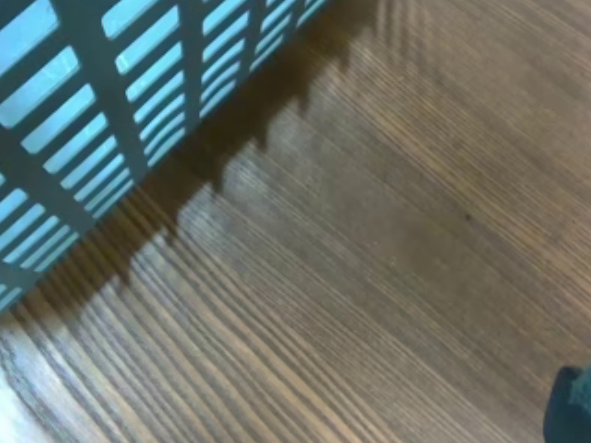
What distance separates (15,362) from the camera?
307mm

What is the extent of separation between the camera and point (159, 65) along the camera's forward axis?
7.92 inches

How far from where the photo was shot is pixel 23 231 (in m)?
0.214

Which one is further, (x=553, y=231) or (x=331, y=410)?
(x=553, y=231)

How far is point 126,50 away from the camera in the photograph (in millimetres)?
170

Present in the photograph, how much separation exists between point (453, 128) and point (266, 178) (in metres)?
0.115

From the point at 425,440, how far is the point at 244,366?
0.327ft

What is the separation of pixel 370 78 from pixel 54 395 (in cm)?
25.3

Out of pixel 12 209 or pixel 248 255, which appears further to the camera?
pixel 248 255

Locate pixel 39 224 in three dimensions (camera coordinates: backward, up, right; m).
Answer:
(-0.220, -0.001, -0.097)

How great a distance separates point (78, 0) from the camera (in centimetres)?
13.4

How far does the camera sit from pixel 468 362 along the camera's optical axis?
0.329 m

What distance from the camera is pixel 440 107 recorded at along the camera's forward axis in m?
0.364

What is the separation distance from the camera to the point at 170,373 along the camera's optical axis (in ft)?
1.030

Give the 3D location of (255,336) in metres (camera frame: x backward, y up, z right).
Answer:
(-0.322, -0.061, -0.022)

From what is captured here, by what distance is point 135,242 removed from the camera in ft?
1.077

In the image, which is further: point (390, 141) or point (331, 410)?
point (390, 141)

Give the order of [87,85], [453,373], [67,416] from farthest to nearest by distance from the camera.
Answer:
[453,373] > [67,416] > [87,85]

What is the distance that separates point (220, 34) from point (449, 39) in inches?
7.97

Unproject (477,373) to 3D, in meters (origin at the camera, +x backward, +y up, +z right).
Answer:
(-0.328, -0.080, 0.095)

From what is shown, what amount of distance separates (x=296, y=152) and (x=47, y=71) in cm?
21.1

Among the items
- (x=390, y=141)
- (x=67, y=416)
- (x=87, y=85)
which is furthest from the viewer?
(x=390, y=141)

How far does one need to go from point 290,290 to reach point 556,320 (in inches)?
5.72
